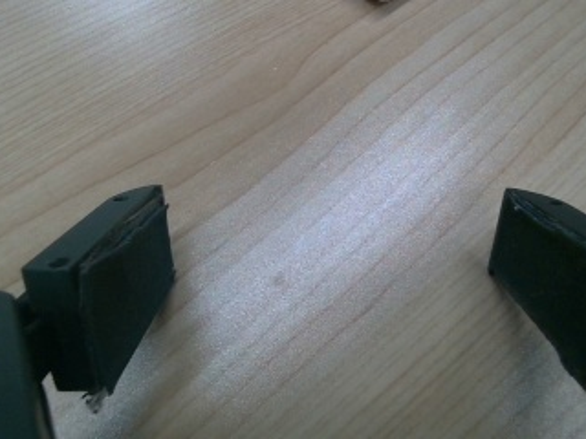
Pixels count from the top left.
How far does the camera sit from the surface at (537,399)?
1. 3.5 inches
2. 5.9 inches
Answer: 1
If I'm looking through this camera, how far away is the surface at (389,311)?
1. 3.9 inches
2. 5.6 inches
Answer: 1
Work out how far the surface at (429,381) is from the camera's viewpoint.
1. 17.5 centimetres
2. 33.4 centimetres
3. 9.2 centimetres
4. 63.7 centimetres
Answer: 3
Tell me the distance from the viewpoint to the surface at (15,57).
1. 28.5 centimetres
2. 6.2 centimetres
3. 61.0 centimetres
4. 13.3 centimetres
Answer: 4
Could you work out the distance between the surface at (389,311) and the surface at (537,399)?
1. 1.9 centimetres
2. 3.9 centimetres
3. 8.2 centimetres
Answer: 2
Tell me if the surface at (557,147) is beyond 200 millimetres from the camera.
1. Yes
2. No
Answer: 2
